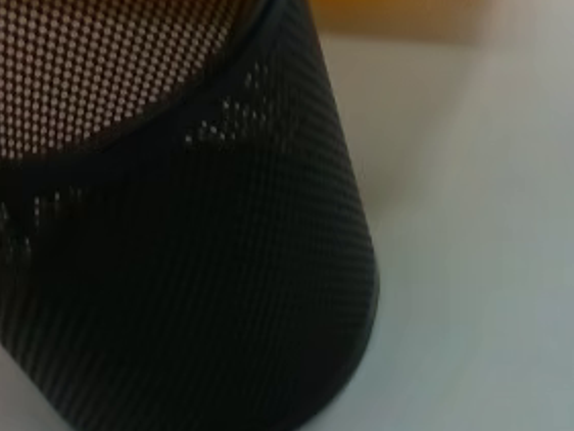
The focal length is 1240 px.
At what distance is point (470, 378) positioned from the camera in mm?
257

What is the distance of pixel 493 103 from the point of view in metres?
0.298

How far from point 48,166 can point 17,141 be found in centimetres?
8.7

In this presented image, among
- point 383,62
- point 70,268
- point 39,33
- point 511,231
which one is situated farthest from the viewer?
point 383,62

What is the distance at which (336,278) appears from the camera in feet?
0.791

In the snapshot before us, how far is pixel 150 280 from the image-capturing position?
0.204 m

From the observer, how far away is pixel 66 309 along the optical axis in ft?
0.681

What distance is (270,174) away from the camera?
0.203m

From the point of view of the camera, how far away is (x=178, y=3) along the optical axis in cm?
24.3

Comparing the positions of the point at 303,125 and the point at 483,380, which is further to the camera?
the point at 483,380

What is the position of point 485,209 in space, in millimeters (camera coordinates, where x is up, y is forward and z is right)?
(1, 281, 45)

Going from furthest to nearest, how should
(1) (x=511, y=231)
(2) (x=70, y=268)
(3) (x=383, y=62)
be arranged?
(3) (x=383, y=62) → (1) (x=511, y=231) → (2) (x=70, y=268)

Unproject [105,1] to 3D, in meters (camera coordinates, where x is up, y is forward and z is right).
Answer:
(0.041, 0.245, -0.035)

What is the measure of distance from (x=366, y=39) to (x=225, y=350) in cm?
11.7

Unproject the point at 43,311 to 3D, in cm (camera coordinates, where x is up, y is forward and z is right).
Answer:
(-1.6, 20.9, -4.0)

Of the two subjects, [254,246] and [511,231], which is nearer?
[254,246]

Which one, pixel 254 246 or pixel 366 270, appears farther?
pixel 366 270

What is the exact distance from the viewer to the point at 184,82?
177 millimetres

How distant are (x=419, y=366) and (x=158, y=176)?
98mm

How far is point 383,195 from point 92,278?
10.5 cm

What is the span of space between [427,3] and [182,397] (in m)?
0.134

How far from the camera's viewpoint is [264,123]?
194 mm

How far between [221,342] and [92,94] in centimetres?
6.2
